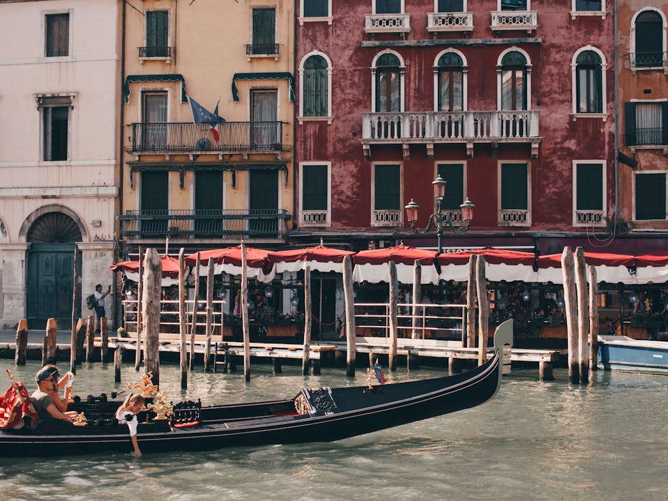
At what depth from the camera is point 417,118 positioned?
24.0 meters

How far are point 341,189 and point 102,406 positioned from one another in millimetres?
13773

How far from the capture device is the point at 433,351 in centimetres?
1795

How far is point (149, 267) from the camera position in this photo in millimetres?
15402

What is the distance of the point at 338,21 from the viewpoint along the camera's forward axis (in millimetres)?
24734

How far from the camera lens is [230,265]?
20.2 meters

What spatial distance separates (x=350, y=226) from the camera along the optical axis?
24.4 metres

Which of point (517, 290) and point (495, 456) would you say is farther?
point (517, 290)

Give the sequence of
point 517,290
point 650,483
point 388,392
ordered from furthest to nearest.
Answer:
point 517,290 → point 388,392 → point 650,483

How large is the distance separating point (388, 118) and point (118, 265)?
8007 mm

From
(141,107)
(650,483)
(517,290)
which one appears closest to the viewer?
(650,483)

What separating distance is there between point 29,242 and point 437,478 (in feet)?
60.1

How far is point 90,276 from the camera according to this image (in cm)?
2521

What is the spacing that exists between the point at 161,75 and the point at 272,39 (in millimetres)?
3261

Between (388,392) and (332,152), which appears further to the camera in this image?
(332,152)

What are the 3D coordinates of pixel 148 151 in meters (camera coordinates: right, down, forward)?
(-5.09, -2.71, 24.88)

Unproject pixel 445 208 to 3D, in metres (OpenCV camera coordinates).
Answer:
(2.97, -1.13, 24.18)

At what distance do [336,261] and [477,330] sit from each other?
362 centimetres

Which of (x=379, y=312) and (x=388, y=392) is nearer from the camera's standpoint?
(x=388, y=392)

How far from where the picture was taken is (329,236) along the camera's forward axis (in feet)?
79.4

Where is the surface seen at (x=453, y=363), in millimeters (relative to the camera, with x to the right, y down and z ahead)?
(2316, 2199, 17576)

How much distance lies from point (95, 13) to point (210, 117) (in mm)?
4973

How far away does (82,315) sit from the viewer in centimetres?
2534
